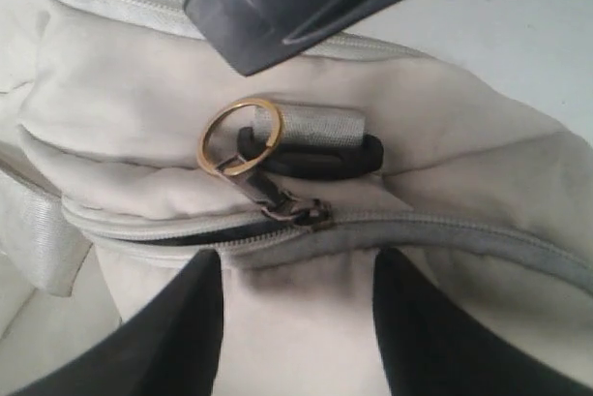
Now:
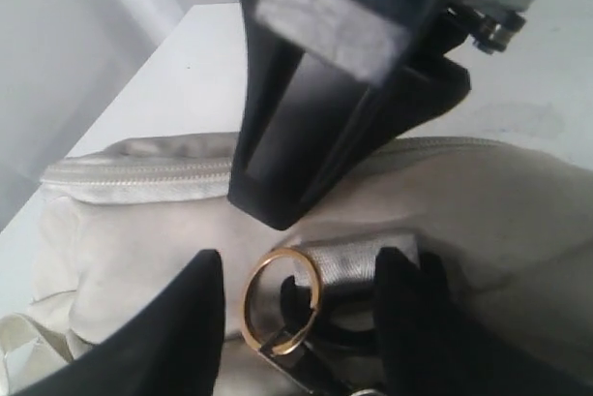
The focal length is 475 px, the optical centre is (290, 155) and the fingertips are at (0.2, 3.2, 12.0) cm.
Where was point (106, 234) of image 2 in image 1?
[79, 41]
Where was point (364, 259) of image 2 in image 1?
[318, 125]
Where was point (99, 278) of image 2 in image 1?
[63, 81]
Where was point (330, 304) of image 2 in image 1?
[282, 150]
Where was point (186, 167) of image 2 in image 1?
out of view
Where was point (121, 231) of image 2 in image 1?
[94, 42]
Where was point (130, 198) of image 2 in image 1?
[110, 12]
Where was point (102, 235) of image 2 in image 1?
[73, 40]
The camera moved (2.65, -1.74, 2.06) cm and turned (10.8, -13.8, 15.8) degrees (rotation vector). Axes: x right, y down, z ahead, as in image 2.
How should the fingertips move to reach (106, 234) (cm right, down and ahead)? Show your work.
Same point in image 1: (79, 41)
Lens distortion: small
Without the rotation = (79, 41) rotated by (-10.8, 13.8, -15.8) degrees = (197, 178)
Shift in x = 197 - 106 = 91 px
Pixels from centre = 197 - 290 = -93 px
Depth = (focal length · move right - pixels from centre · move ahead) / shift = (475 · 2.65 - (-93) · 2.06) / 91 = (1258.75 - (-191.58)) / 91 = 1450.33 / 91 = 15.9 cm
Right of the camera = (x - centre x) · depth / focal length = (106 - 290) · 15.9 / 475 = -6.2 cm
Down from the camera = (y - centre y) · depth / focal length = (234 - 155) · 15.9 / 475 = 2.6 cm
Offset = (right, down, depth) - fingertips = (-6.2, 2.6, 15.9) - (0.2, 3.2, 12.0) = (-6.4, -0.6, 3.9) cm
Would the fingertips close on that exact spot? no
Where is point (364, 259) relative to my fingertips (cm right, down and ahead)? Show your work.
Same point in image 1: (318, 125)
Lens distortion: small
Without the rotation = (318, 125) rotated by (-10.8, 13.8, -15.8) degrees = (439, 192)
Shift in x = 439 - 364 = 75 px
Pixels from centre = 439 - 290 = 149 px
Depth = (focal length · move right - pixels from centre · move ahead) / shift = (475 · 2.65 - 149 · 2.06) / 75 = (1258.75 - 306.94) / 75 = 951.81 / 75 = 12.7 cm
Right of the camera = (x - centre x) · depth / focal length = (364 - 290) · 12.7 / 475 = 2.0 cm
Down from the camera = (y - centre y) · depth / focal length = (259 - 155) · 12.7 / 475 = 2.8 cm
Offset = (right, down, depth) - fingertips = (2.0, 2.8, 12.7) - (0.2, 3.2, 12.0) = (1.8, -0.4, 0.7) cm
Would the fingertips close on that exact spot? maybe
